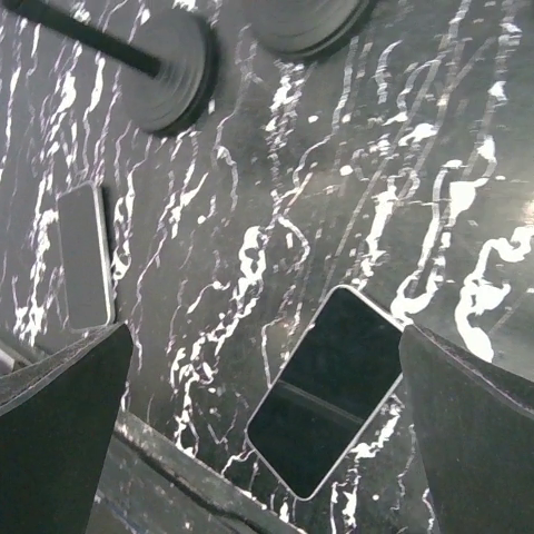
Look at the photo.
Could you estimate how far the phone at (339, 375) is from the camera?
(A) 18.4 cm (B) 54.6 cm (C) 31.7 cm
C

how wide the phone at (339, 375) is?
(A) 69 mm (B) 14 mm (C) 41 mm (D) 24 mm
A

